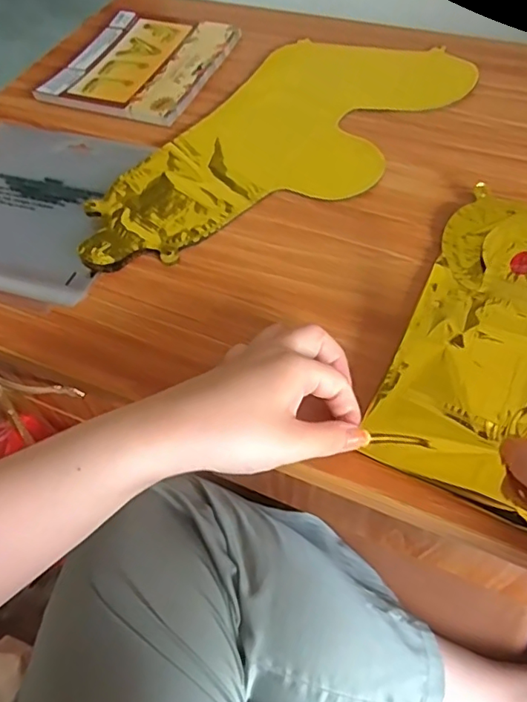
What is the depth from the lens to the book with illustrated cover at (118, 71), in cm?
61.9
